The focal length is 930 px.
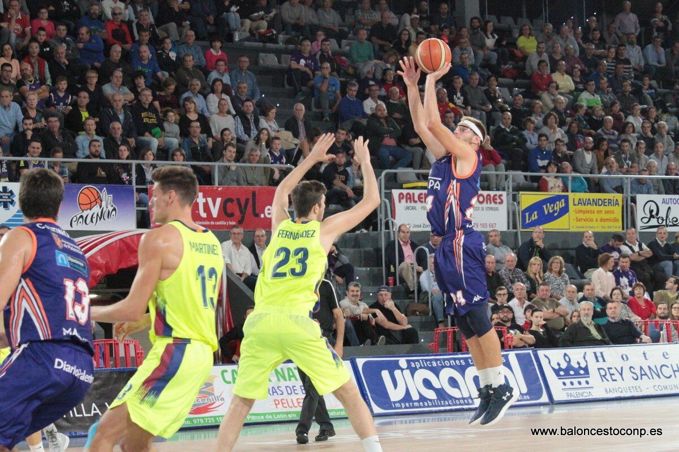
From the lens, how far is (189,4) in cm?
2106

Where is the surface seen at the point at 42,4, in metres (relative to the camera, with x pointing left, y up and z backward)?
(6.17, 4.59, -19.22)

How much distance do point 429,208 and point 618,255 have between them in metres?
11.5

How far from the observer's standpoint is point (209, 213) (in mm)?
15711

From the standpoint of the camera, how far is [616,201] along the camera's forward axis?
19.7m

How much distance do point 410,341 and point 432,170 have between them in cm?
742

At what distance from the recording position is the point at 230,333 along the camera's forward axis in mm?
13578

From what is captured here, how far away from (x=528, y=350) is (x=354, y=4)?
48.9 ft

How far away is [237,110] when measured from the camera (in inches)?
734

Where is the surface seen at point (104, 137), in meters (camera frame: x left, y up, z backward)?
(4.15, 1.58, -16.39)

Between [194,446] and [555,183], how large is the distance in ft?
40.6

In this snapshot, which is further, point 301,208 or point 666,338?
point 666,338

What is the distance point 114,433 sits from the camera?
512 centimetres

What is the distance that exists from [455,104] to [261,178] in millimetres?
6796

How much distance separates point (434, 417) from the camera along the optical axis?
1241cm

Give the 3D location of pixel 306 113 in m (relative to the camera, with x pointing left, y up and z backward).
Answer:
(0.74, 2.53, -20.77)

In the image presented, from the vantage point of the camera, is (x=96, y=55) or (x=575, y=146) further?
(x=575, y=146)

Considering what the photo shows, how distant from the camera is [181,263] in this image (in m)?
5.39

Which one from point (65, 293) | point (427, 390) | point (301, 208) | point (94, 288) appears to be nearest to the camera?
point (65, 293)

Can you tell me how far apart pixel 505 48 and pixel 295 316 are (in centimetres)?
2017

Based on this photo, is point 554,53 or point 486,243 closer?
point 486,243

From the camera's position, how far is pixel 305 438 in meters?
9.80

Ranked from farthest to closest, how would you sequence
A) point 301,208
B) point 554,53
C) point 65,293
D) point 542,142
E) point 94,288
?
1. point 554,53
2. point 542,142
3. point 94,288
4. point 301,208
5. point 65,293
